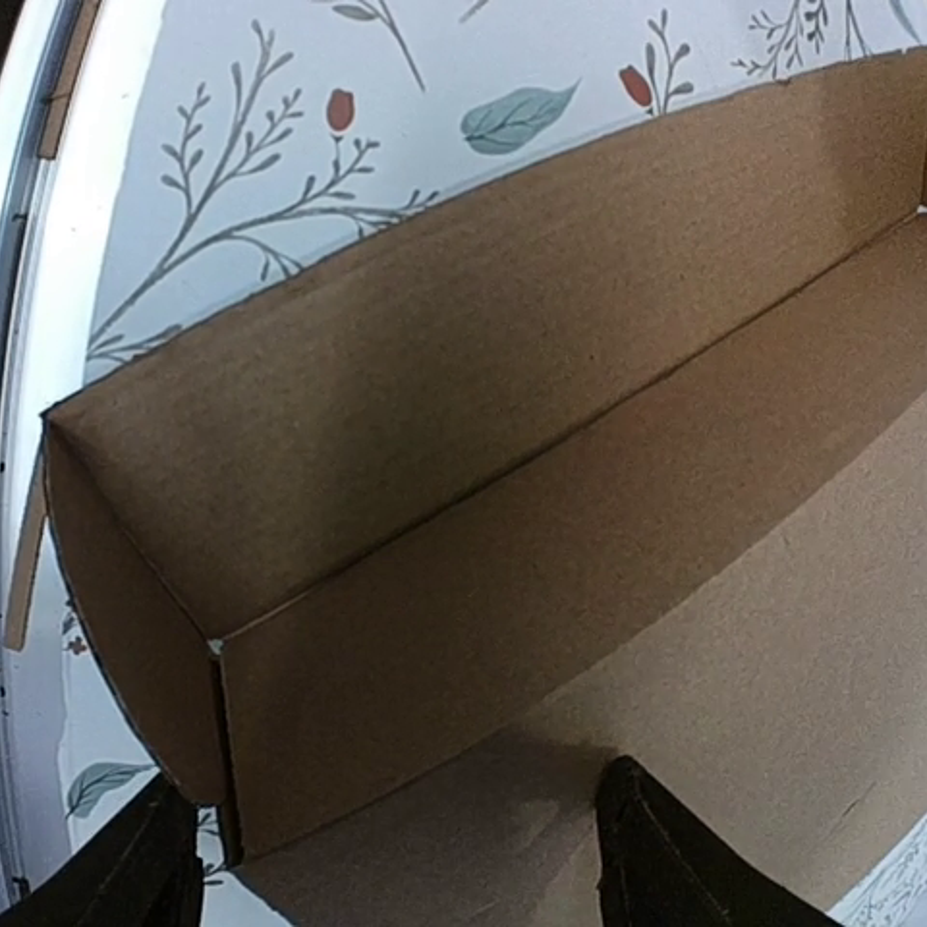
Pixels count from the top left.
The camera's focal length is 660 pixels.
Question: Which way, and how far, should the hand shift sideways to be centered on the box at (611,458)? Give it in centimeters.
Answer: Right by 4.3 centimetres

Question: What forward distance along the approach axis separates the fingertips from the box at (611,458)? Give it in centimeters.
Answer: 5.1 centimetres

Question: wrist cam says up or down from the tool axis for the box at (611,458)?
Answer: Up

